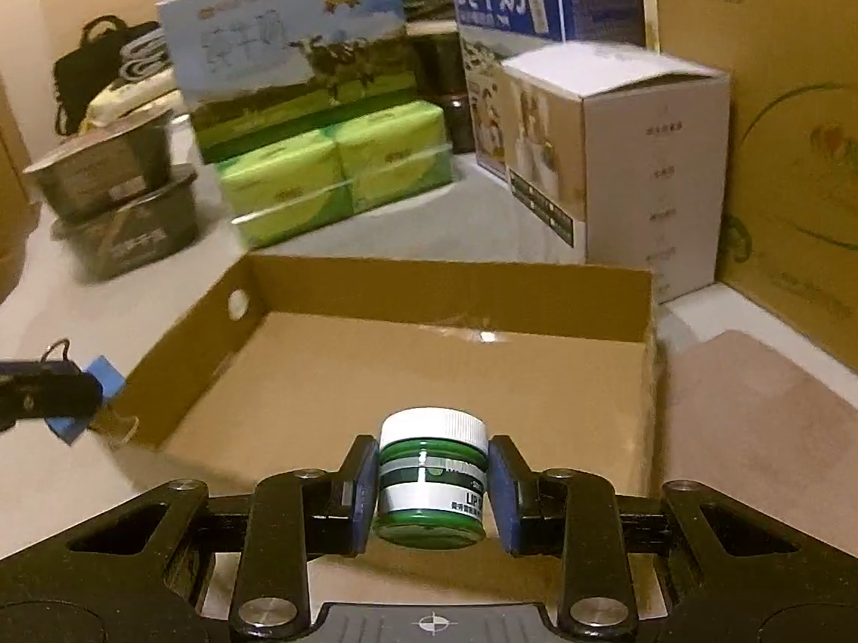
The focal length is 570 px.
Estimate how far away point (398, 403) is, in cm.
38.7
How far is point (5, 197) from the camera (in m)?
1.419
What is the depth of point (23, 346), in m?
0.533
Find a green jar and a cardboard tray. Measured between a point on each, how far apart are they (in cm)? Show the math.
Green jar: pixel (431, 475), depth ≈ 11.5 cm
Cardboard tray: pixel (450, 282), depth ≈ 41.6 cm
Gap across the image ≈ 5.8 cm
Depth gap = 41.6 − 11.5 = 30.1 cm
Straight-line distance = √(gap across the image² + depth gap²) = √(5.8² + 30.1²) = 30.7 cm
